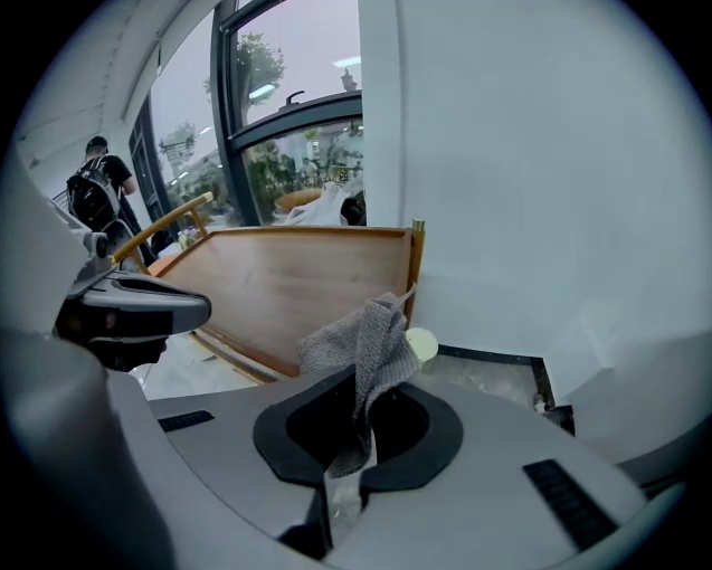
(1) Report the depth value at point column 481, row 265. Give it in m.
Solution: About 0.442 meters from the camera.
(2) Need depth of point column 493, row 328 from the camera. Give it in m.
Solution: Point column 493, row 328 sits about 0.553 meters away.
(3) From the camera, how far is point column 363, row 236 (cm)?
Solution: I'd say 31.6 centimeters.
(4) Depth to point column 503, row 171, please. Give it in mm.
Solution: Depth: 278 millimeters.
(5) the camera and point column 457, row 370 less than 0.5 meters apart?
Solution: nope
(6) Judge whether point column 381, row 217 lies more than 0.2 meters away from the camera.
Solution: yep
